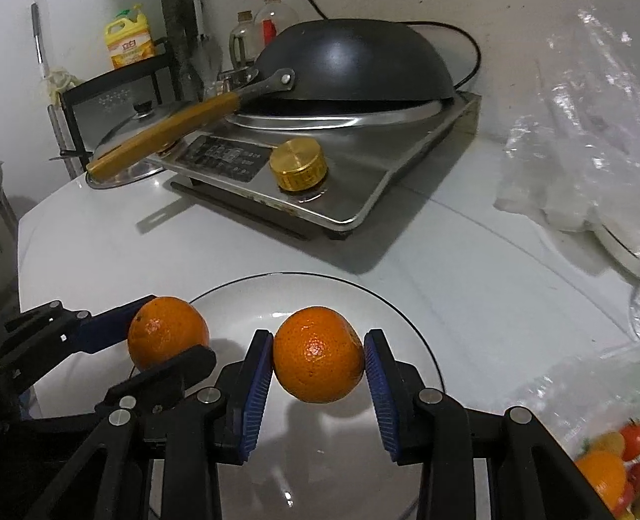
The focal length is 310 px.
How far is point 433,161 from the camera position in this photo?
1.283ft

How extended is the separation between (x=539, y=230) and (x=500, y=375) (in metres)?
0.193

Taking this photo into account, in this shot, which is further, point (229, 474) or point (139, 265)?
point (139, 265)

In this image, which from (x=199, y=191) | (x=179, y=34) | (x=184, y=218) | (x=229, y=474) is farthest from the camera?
(x=179, y=34)

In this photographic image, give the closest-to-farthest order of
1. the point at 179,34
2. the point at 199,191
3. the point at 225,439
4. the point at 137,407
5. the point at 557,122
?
the point at 225,439, the point at 137,407, the point at 557,122, the point at 199,191, the point at 179,34

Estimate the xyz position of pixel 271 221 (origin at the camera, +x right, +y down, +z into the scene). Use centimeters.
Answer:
(-4.8, -3.8, 29.9)

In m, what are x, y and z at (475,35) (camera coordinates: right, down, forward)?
(0.265, -0.378, 0.366)

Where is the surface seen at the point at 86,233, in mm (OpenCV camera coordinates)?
(-322, -35, 332)

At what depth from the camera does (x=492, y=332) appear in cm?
19.2

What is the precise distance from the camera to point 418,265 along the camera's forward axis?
24.8 cm

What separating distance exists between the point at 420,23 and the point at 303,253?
480mm

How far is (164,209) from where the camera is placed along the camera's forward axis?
351mm

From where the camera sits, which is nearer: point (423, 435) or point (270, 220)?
point (423, 435)

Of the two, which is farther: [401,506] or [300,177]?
[300,177]

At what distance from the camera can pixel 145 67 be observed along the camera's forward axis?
26.04 inches

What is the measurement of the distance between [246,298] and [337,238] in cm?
11.2

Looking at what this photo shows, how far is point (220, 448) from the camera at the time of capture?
6.3cm

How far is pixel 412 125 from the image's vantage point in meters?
0.276

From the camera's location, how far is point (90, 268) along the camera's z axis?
276 millimetres

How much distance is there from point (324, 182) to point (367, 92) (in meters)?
0.157

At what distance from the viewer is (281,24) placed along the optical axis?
465 mm

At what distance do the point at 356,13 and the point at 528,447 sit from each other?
0.681m

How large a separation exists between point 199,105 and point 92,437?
322 millimetres
